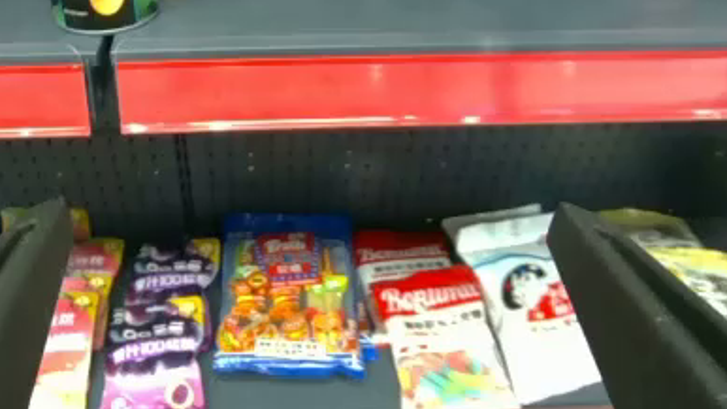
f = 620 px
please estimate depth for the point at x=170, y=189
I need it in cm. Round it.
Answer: 77 cm or so.
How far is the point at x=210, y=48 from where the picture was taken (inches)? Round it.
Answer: Roughly 14 in.
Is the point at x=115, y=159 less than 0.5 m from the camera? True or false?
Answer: False.
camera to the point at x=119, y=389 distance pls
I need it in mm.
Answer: Approximately 611 mm.
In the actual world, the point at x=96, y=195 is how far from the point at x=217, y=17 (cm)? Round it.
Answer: I get 46 cm.
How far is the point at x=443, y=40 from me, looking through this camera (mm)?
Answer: That's 378 mm.
